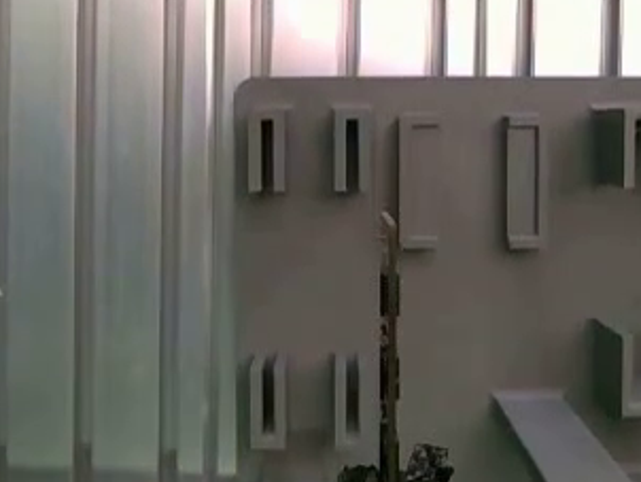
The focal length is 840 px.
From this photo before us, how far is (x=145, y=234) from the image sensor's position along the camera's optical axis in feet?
1.260

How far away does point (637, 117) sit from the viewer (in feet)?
1.092

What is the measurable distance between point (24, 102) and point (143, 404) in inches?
5.80

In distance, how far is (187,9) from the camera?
371 millimetres

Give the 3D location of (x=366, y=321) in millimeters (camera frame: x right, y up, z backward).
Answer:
(21, -35, -381)

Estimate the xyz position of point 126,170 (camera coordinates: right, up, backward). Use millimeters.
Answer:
(-88, 32, -380)

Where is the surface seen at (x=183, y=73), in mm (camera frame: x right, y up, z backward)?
(-62, 76, -374)

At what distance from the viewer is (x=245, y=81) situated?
1.207ft

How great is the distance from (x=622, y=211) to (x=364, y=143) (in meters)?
0.122

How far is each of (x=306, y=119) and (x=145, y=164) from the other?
0.076 m

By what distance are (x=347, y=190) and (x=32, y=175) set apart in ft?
0.467

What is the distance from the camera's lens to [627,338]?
0.344m

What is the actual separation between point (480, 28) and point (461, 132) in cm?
4.9

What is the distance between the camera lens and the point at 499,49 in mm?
371

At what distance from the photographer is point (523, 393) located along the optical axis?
383 millimetres

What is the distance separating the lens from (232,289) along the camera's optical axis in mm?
386

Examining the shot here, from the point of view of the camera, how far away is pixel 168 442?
1.304ft

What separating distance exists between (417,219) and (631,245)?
0.098m
